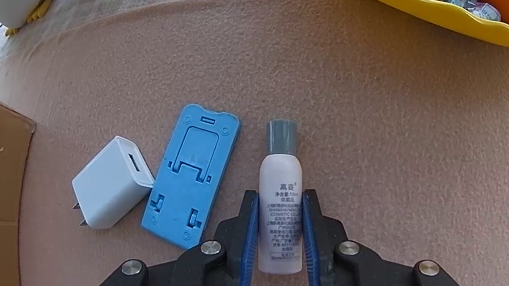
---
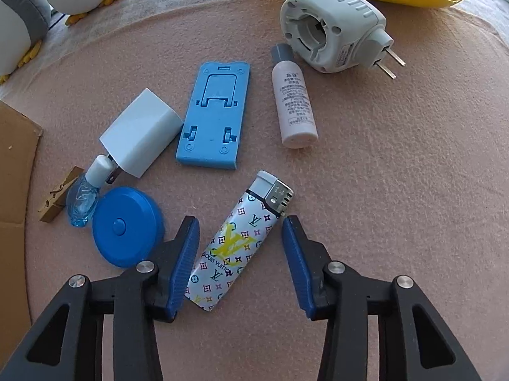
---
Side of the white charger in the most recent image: right.
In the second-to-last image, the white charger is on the left.
